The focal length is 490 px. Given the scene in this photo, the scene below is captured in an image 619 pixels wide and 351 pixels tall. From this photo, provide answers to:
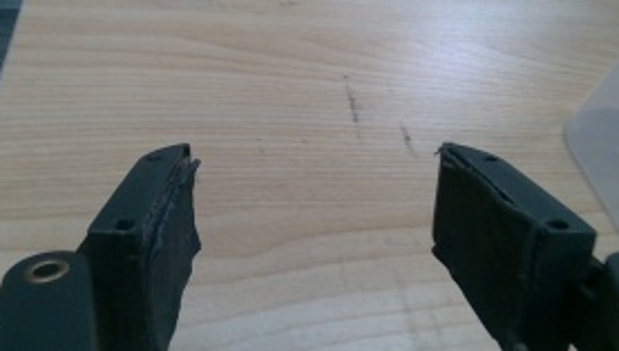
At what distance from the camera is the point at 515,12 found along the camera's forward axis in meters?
0.289

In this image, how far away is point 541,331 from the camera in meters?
0.080

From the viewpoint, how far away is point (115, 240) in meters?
0.068

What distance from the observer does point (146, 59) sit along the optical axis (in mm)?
211

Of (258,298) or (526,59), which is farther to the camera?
(526,59)

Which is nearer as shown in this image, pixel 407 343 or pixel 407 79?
pixel 407 343

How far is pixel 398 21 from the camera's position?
0.262 metres

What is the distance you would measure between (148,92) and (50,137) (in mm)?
44

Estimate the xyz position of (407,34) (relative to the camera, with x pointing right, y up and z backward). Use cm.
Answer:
(5.1, 7.4, -25.7)

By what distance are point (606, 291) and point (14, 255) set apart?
0.158 metres

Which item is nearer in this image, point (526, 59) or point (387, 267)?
point (387, 267)

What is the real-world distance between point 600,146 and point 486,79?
2.32 inches

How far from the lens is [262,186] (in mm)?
185

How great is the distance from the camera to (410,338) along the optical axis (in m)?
0.162

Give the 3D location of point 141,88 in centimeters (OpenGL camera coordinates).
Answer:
(-7.2, 3.7, -20.1)

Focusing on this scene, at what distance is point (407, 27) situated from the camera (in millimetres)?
260

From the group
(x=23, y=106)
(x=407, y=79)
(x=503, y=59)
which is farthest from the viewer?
(x=503, y=59)

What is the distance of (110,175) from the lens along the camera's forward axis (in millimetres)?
174

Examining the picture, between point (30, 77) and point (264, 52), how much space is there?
0.104 m

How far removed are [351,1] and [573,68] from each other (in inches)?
4.81

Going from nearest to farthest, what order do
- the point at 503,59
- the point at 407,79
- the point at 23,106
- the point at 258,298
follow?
the point at 258,298 → the point at 23,106 → the point at 407,79 → the point at 503,59

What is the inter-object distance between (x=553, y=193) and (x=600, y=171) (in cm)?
2.6

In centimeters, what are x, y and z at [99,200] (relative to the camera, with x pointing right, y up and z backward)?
(-7.5, -0.9, -16.8)
